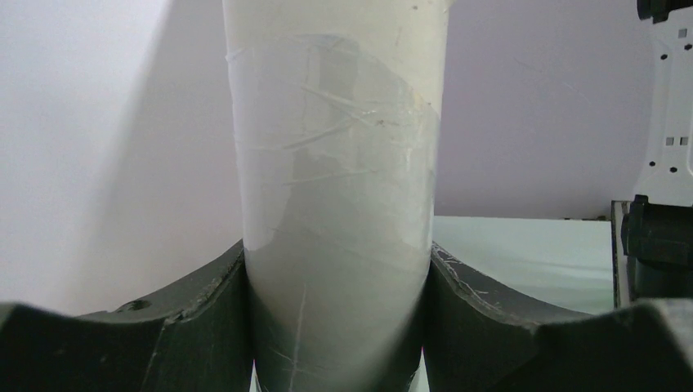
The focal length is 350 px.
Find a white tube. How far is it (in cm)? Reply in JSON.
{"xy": [337, 60], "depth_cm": 7.7}
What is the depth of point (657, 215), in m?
0.369
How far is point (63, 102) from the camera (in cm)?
57.4
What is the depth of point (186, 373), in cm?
7.0
